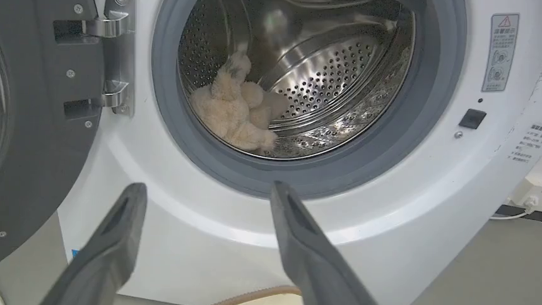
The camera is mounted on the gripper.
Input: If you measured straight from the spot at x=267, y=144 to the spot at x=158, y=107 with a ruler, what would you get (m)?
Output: The Euclidean distance from the spot at x=267, y=144 to the spot at x=158, y=107 measures 0.246 meters.
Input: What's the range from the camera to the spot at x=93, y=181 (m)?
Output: The z-distance from the camera to the spot at x=93, y=181 is 0.390 meters.
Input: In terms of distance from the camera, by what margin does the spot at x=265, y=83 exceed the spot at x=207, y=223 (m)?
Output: The distance from the camera to the spot at x=265, y=83 minus the distance to the spot at x=207, y=223 comes out to 0.299 meters.
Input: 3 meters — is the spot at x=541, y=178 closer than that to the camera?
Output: yes
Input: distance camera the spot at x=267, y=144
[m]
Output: The camera sees the spot at x=267, y=144 at a depth of 0.573 meters.
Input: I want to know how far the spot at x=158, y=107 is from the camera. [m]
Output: The depth at the spot at x=158, y=107 is 0.368 meters.
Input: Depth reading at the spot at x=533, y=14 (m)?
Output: Looking through the camera, the spot at x=533, y=14 is about 0.340 meters away.
